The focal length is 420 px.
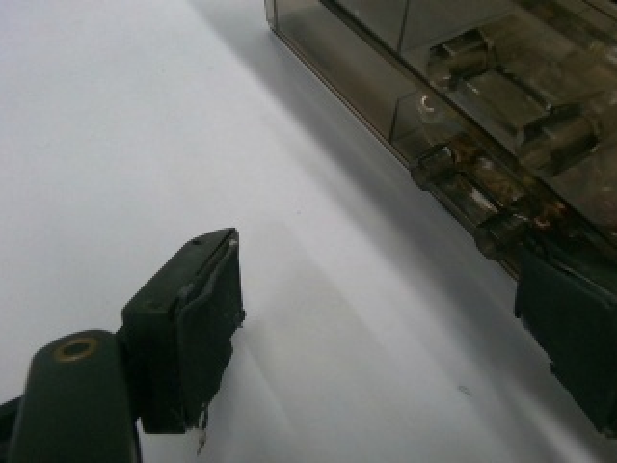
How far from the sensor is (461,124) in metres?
0.089

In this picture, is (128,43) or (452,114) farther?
(128,43)

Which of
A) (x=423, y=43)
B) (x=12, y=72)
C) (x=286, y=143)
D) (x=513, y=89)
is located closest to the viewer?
(x=513, y=89)

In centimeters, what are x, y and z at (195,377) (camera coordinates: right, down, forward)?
(-1.9, 2.4, 7.1)

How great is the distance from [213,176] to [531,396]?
11.1 centimetres

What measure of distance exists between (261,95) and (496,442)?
0.132m

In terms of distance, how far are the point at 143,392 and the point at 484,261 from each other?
0.093 metres

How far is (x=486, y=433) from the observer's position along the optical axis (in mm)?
95

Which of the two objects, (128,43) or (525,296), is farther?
(128,43)

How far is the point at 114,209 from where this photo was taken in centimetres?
13.3

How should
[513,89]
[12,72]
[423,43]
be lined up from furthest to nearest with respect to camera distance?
[12,72] > [423,43] > [513,89]

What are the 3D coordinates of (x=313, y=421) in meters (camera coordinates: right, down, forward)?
(0.001, 0.045, 0.099)

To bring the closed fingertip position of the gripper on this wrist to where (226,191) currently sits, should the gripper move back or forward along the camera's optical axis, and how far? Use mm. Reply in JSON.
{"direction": "forward", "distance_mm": 23}

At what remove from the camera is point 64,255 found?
0.125m

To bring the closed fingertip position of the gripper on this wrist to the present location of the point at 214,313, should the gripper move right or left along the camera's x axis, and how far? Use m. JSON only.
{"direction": "left", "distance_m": 0.036}

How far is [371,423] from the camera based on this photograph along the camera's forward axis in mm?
98

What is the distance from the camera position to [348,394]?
4.00 inches

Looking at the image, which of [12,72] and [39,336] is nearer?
[39,336]

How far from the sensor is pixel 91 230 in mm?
129

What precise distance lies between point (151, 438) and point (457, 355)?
7.3 cm

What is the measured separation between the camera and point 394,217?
0.127 metres

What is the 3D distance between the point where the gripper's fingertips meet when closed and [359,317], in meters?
0.017

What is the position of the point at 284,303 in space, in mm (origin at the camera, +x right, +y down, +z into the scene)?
(-6, 20, 114)

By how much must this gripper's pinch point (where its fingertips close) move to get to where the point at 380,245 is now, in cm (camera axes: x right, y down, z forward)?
(0.3, -0.2, 1.1)

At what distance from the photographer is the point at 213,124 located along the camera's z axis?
0.150 m

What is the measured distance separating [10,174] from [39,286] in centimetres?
4.5
